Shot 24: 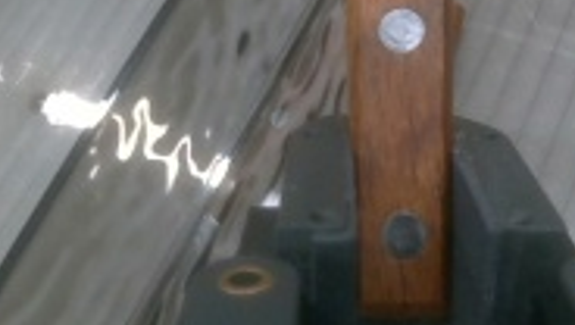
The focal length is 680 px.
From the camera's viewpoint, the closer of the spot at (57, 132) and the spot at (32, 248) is the spot at (32, 248).
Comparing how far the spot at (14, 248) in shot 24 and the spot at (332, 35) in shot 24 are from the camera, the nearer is the spot at (14, 248) in shot 24.
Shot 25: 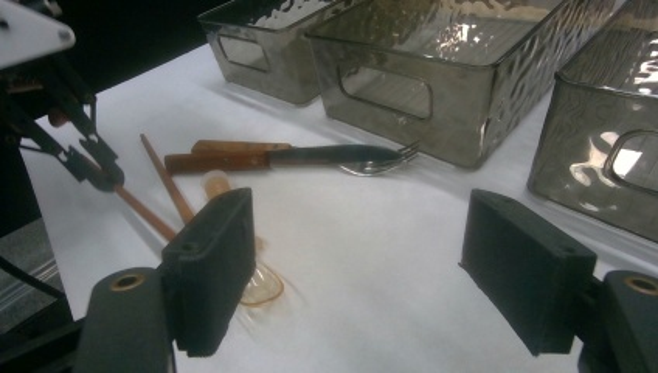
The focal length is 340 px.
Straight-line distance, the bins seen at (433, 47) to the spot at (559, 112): 0.24 m.
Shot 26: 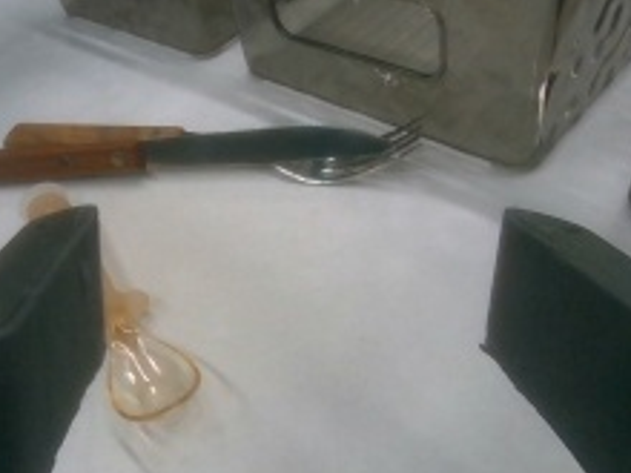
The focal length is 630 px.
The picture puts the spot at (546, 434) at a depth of 0.17 m.
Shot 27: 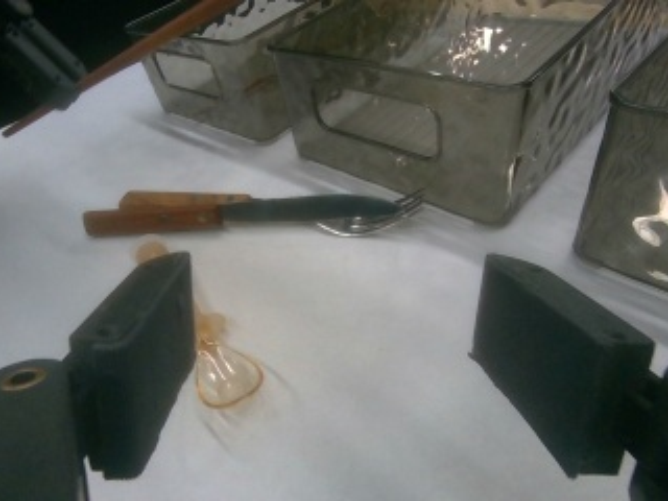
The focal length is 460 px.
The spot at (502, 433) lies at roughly 0.17 m from the camera.
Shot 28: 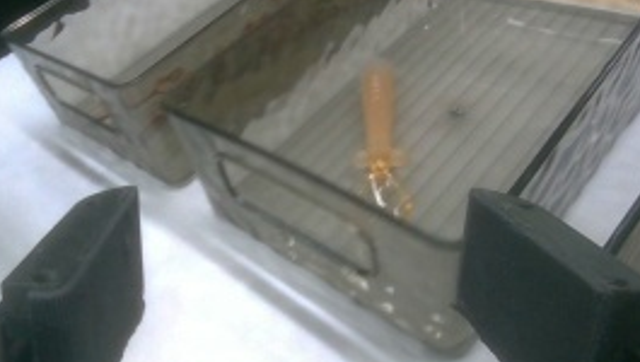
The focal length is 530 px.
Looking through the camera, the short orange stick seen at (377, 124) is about 0.29 m away.
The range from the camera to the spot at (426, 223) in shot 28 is 0.26 m.
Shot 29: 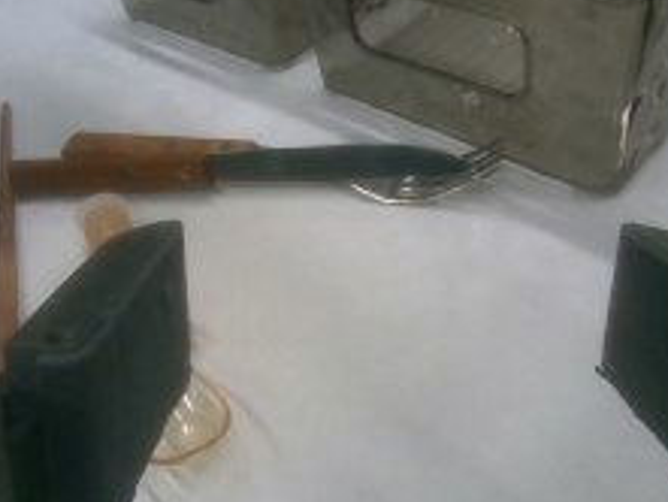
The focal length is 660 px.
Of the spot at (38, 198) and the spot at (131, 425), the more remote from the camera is the spot at (38, 198).
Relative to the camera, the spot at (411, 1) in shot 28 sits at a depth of 0.37 m.
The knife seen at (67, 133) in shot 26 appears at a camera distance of 0.28 m.
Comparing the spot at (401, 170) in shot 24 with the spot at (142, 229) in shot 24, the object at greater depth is the spot at (142, 229) in shot 24.
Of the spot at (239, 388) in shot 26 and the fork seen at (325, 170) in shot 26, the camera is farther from the fork seen at (325, 170) in shot 26.
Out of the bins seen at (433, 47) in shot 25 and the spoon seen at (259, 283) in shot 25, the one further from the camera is the bins.
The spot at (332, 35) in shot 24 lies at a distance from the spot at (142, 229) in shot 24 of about 0.07 m.
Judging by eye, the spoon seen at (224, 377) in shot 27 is 0.20 m from the camera.
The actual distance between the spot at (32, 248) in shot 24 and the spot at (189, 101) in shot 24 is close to 0.06 m.
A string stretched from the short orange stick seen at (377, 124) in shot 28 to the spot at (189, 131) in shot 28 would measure 0.11 m.
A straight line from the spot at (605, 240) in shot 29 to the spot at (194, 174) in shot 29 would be 0.16 m long.
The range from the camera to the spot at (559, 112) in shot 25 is 0.16 m.
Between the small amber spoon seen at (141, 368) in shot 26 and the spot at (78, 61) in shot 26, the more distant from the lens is the spot at (78, 61) in shot 26.
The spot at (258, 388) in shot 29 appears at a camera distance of 0.20 m.
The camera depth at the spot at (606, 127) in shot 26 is 0.25 m.
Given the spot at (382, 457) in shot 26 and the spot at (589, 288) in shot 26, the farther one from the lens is the spot at (382, 457) in shot 26.
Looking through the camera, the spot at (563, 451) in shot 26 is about 0.17 m away.
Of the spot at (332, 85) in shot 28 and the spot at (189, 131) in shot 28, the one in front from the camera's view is the spot at (189, 131) in shot 28.
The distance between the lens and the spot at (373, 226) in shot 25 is 0.22 m.
